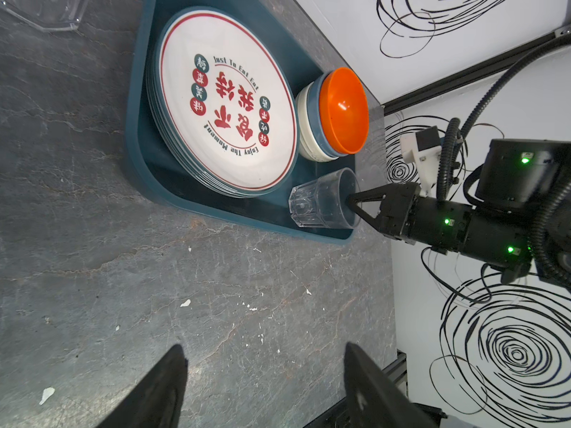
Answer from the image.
How far would my fingertips travel in a straight line to get to the orange bowl at [343, 107]?
377mm
Which horizontal and vertical shift centers the end effector on the blue bowl at [312, 95]?
right by 69mm; up by 80mm
Tool tip moves 600mm along its heading. Still short of the blue bowl at [312, 95] afterwards?
no
